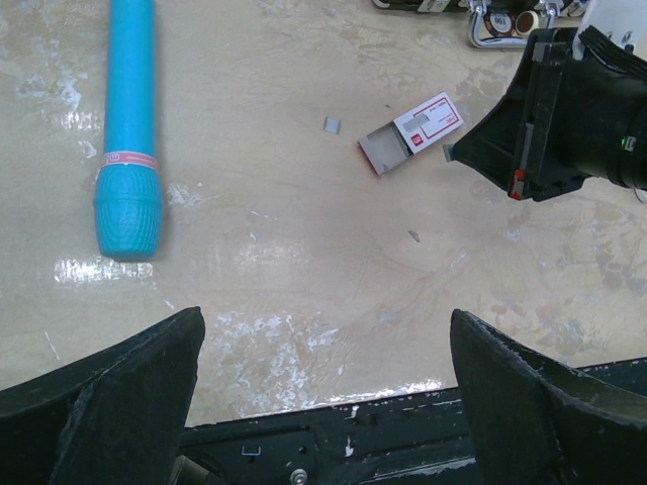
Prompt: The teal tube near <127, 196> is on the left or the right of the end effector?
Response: That's left.

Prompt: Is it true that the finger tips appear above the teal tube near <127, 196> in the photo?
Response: No.

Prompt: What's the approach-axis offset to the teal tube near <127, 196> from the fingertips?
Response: Estimated 13.7cm.

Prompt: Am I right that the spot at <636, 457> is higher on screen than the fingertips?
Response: No.

